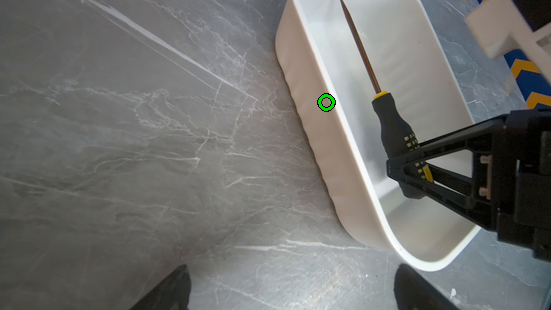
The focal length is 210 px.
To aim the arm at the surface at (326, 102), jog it 2.3 centimeters to the right and 5.2 centimeters up.
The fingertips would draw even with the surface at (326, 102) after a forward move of 9.3 centimeters.
